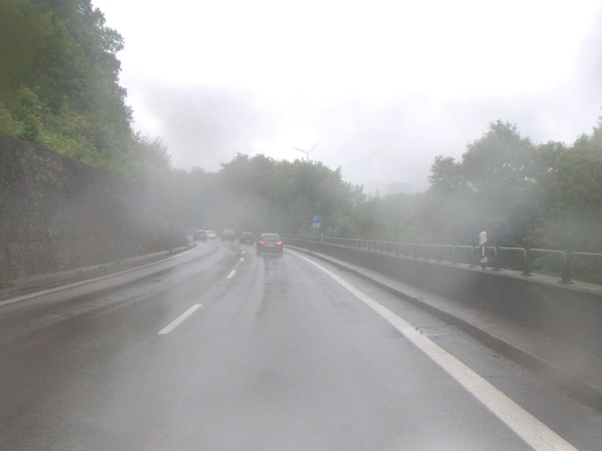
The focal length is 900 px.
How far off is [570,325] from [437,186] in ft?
173

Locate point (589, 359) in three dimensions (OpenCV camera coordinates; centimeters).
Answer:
(315, 139, 976)

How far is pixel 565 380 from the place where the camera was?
9010 mm

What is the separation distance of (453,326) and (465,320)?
32 centimetres

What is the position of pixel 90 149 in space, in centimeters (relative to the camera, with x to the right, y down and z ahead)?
(-1309, -452, 5656)

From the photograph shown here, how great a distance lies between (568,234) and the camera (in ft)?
183

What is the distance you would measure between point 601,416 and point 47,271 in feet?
75.6

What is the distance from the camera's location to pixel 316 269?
242 ft

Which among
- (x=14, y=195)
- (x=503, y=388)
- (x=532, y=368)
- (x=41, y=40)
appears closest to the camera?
(x=503, y=388)

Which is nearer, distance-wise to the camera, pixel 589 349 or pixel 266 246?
pixel 589 349

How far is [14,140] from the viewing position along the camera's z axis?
28170mm

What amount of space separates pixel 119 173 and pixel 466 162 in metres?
25.4

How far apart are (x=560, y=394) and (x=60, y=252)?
24245 millimetres

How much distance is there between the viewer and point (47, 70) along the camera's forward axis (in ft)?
253

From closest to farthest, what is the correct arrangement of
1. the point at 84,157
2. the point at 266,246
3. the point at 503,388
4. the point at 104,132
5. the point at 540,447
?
1. the point at 540,447
2. the point at 503,388
3. the point at 84,157
4. the point at 266,246
5. the point at 104,132

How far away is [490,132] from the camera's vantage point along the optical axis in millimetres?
61194

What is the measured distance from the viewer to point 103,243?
38630 mm

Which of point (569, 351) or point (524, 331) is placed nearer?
point (569, 351)

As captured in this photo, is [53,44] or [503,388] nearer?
[503,388]

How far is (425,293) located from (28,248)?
40.5 feet

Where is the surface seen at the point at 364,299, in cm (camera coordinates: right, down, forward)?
(154, 171, 2173)

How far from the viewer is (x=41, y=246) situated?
28.6m

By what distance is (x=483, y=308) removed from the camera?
16.5 metres
